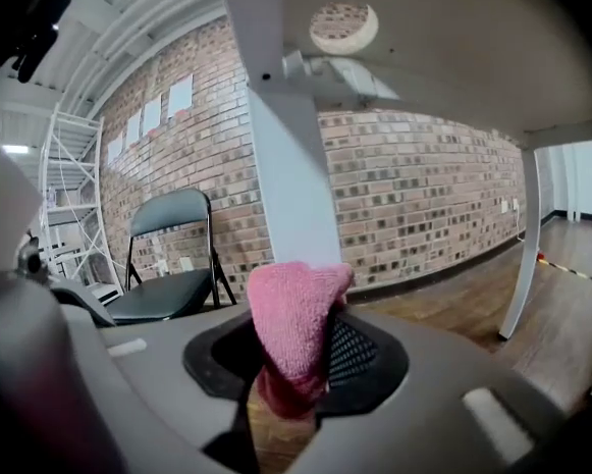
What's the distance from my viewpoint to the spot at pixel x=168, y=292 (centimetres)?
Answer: 41.4
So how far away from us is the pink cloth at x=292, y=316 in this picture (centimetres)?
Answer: 7.3
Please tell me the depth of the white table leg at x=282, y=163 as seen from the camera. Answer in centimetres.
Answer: 10.3
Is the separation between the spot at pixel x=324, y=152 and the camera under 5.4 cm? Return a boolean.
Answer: False
